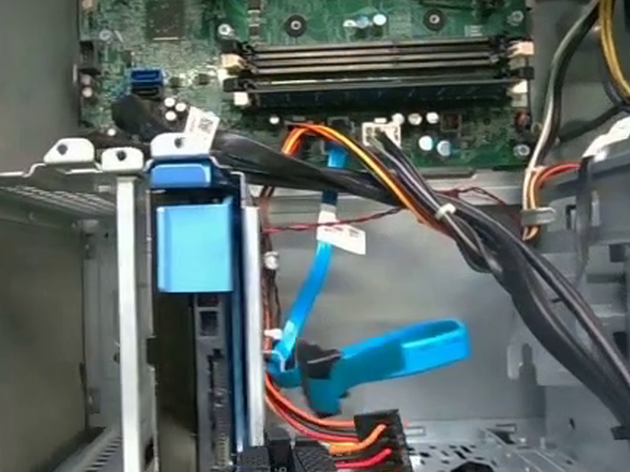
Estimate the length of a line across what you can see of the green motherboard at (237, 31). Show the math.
Real size ≈ 24.3 cm
Edge pixels: (81, 31), (526, 31)
Apparent size = 526 - 81 = 445 px
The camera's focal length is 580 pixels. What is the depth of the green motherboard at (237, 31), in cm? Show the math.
Distance = focal length × real size / apparent size = 580 × 24.3 / 445 = 31.7 cm
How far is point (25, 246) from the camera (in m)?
0.251
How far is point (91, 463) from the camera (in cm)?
24.5
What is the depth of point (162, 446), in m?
0.177
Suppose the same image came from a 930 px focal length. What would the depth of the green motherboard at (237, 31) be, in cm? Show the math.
Distance = focal length × real size / apparent size = 930 × 24.3 / 445 = 50.8 cm
